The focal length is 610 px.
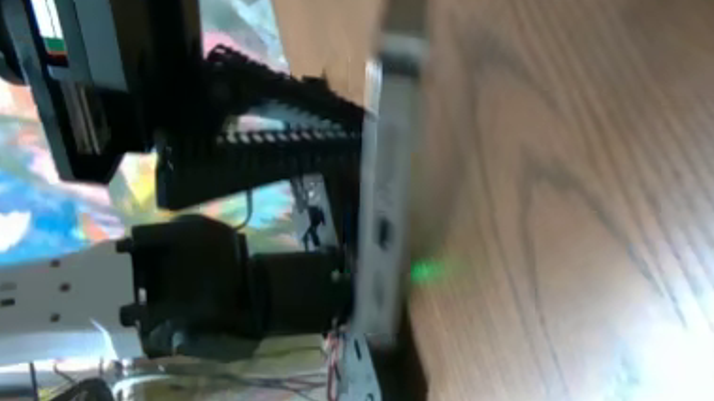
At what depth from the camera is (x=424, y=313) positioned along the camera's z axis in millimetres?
408

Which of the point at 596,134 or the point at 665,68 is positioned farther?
the point at 596,134

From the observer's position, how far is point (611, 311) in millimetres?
269

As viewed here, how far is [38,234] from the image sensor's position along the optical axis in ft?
4.358

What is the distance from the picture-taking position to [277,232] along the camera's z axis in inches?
22.16

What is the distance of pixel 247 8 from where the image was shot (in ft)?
3.064

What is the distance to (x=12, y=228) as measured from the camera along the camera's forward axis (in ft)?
4.241

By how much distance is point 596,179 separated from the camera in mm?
278

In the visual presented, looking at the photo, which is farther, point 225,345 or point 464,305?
point 225,345

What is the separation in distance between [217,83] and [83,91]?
0.057 metres

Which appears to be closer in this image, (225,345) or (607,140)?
(607,140)

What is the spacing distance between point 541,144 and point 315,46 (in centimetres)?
32.5

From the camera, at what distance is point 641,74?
0.839ft

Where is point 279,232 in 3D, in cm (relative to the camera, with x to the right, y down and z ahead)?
(-6.8, 2.9, 56.2)

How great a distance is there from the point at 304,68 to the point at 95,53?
47.0 centimetres

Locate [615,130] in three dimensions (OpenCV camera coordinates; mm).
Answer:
(117, -32, 268)

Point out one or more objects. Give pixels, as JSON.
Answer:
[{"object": "phone", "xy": [402, 78]}]

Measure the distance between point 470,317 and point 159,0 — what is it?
0.254m
